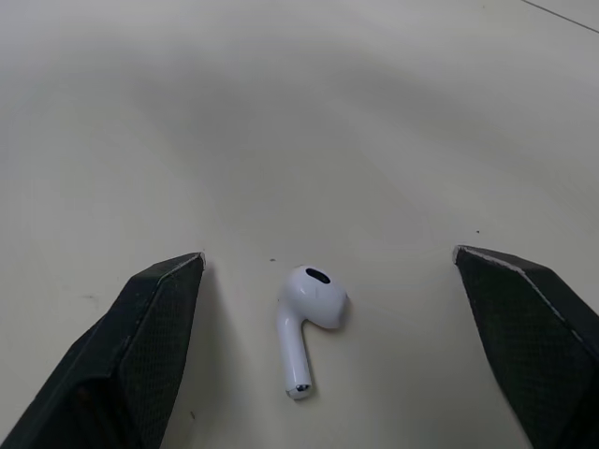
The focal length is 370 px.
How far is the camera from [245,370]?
0.321 ft

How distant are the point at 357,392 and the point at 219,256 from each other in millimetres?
59

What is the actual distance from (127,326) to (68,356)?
0.01m

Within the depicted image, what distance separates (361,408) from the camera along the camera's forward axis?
0.09 m

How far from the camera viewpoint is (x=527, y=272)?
0.07m

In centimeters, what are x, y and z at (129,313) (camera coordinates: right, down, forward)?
(-3.1, 1.6, 6.5)

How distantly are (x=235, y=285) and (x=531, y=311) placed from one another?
0.255 feet

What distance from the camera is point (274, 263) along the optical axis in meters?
0.12

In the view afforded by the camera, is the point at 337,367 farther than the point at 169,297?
Yes

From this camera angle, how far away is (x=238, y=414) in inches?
3.61

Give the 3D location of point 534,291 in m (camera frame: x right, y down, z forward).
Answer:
(0.044, 0.013, 0.069)

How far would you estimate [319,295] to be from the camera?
0.10 m

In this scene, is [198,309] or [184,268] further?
[198,309]

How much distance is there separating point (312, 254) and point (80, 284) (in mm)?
75

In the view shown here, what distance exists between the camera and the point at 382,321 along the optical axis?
103mm

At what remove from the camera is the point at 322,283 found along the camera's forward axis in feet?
0.35

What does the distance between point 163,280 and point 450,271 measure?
83 mm

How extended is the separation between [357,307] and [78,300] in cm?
8.6

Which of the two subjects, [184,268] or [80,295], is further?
[80,295]

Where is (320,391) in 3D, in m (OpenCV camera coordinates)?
(0.005, 0.043, 0.095)

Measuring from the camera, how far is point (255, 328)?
0.10 metres
